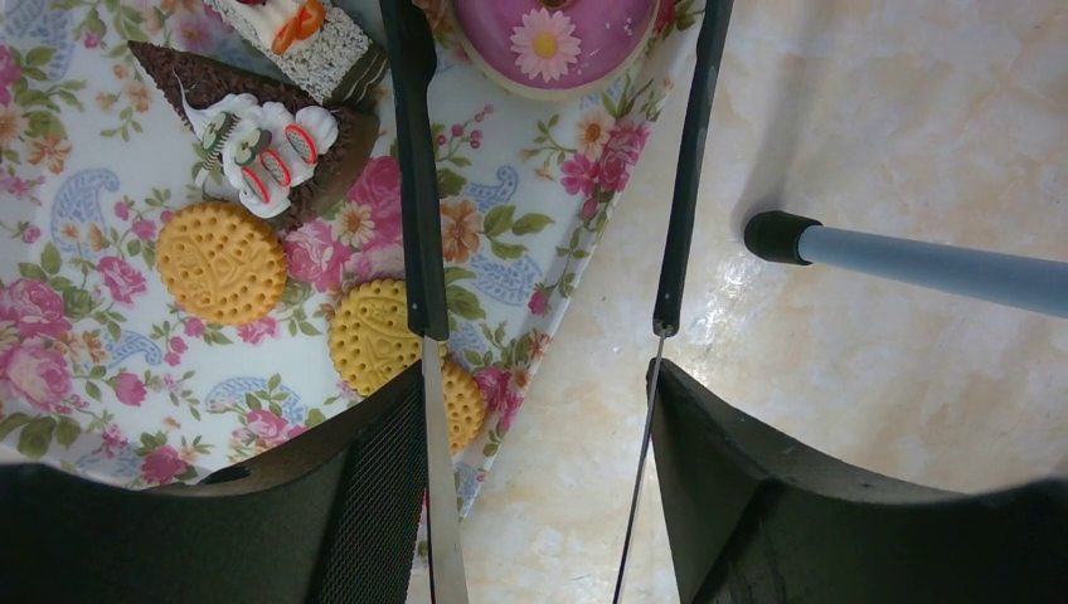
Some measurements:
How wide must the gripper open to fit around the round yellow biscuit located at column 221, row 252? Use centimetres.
4.8 cm

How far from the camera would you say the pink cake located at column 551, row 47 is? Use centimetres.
16.1 cm

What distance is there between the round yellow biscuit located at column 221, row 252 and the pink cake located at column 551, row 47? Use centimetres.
14.3 cm

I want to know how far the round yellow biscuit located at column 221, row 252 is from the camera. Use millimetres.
203 mm

